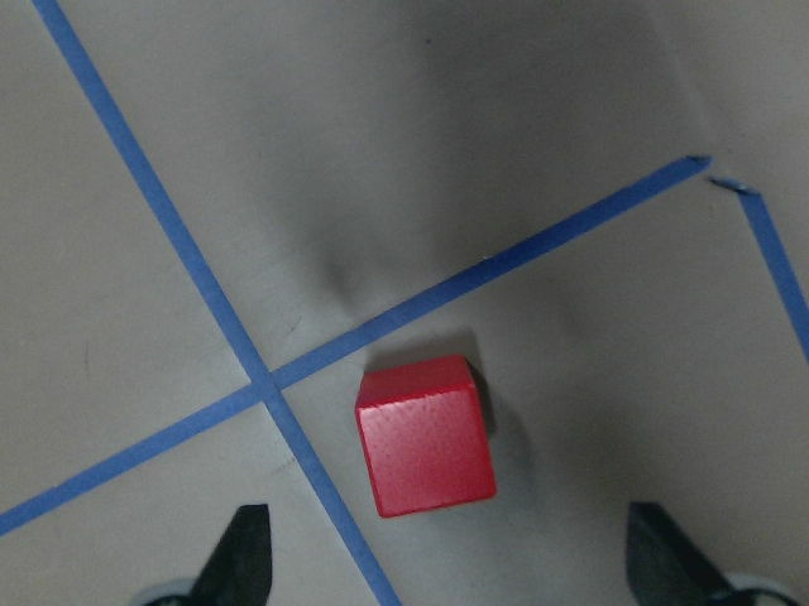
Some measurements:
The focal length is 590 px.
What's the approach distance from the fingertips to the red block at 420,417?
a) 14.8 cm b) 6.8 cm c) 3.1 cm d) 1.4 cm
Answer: b
